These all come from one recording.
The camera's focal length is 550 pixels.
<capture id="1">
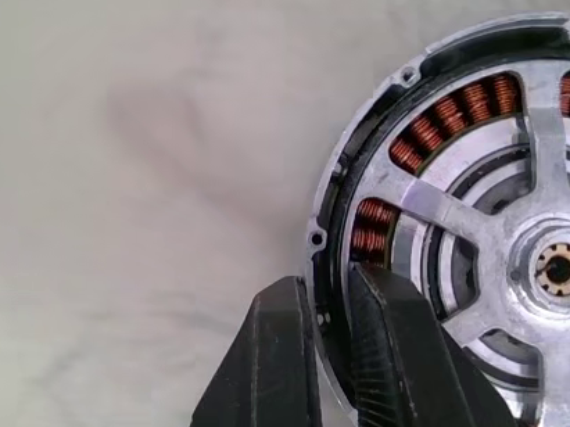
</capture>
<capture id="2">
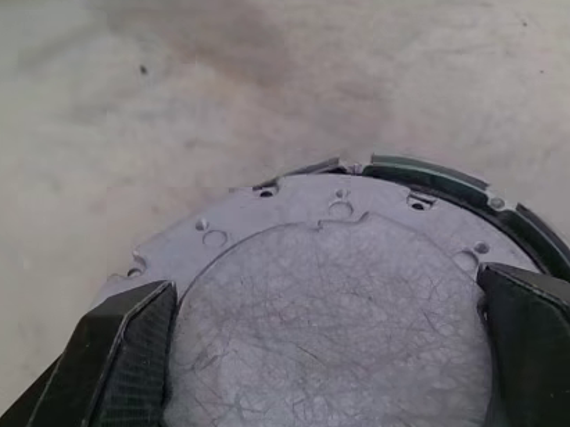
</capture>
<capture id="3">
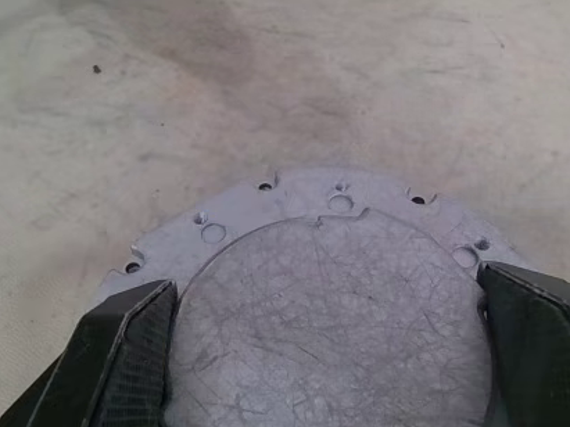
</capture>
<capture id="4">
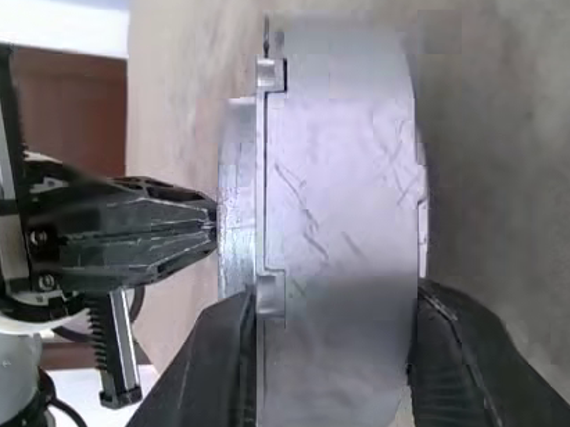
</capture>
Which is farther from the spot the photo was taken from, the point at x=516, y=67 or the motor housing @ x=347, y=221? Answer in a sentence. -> Comparing the point at x=516, y=67 with the motor housing @ x=347, y=221, the object at greater depth is the point at x=516, y=67.
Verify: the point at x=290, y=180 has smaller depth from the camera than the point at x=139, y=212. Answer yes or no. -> Yes.
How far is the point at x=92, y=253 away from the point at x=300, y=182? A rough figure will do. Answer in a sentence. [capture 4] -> The Euclidean distance from the point at x=92, y=253 to the point at x=300, y=182 measures 9 centimeters.
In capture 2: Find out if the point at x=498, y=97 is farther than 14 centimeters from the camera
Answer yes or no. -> Yes.
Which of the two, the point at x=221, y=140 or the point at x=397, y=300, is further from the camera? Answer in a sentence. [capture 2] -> For the point at x=221, y=140 versus the point at x=397, y=300, the deeper object is the point at x=221, y=140.
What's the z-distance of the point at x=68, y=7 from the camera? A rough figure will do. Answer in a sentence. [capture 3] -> The camera is separated from the point at x=68, y=7 by 20 centimeters.
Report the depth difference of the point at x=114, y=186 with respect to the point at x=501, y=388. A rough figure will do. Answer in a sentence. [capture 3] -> The camera's distance to the point at x=114, y=186 is greater than its distance to the point at x=501, y=388 by 7 centimeters.
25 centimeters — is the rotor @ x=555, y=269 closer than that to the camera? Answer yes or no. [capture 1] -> Yes.
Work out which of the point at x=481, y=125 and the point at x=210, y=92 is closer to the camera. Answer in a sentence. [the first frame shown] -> Measured from the camera, the closer of the point at x=481, y=125 and the point at x=210, y=92 is the point at x=481, y=125.
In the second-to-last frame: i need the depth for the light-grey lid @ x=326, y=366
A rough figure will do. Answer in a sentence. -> From the lens, the light-grey lid @ x=326, y=366 is about 9 centimeters away.
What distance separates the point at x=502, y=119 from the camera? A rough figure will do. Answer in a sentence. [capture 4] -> The point at x=502, y=119 lies at roughly 12 centimeters from the camera.
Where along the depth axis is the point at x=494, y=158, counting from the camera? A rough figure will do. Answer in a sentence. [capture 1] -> Measured from the camera, the point at x=494, y=158 is 12 centimeters away.
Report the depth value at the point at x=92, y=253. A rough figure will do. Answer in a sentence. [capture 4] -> The range from the camera to the point at x=92, y=253 is 15 centimeters.
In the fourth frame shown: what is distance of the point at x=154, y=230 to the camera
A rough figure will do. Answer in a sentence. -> The range from the camera to the point at x=154, y=230 is 14 centimeters.
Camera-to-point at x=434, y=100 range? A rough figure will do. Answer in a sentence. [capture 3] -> The point at x=434, y=100 appears at a camera distance of 17 centimeters.
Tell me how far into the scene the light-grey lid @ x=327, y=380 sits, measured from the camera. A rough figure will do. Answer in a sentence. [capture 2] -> From where the picture was taken, the light-grey lid @ x=327, y=380 is about 9 centimeters away.
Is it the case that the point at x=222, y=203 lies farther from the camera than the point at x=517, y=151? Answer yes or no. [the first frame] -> Yes.
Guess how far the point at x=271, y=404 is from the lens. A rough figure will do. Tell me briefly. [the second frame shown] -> The depth of the point at x=271, y=404 is 9 centimeters.
